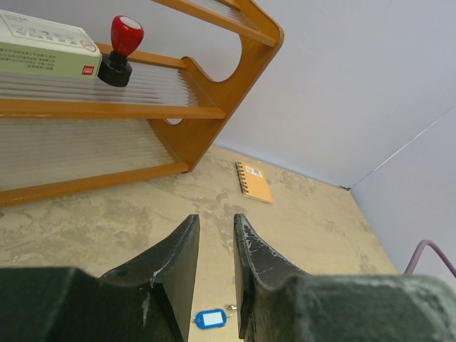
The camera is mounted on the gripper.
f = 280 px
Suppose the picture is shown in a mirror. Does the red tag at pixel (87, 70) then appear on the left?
no

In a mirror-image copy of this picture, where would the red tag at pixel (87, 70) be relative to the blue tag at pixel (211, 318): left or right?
right

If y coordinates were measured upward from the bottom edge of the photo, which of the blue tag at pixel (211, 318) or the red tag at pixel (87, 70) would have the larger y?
the red tag

